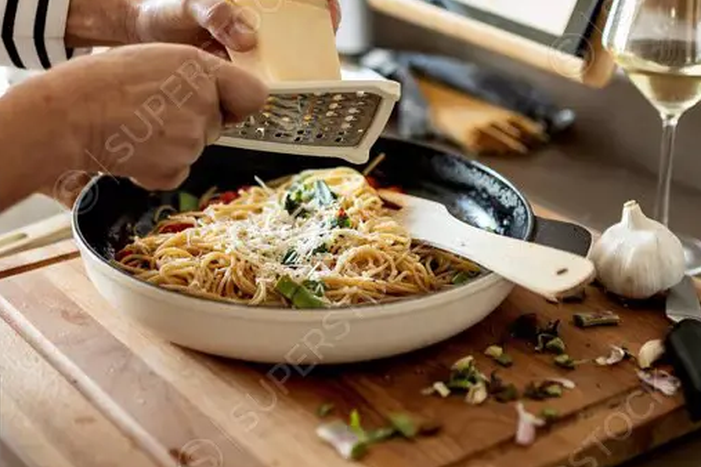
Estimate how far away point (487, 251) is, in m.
0.928
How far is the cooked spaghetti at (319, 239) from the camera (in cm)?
99.7
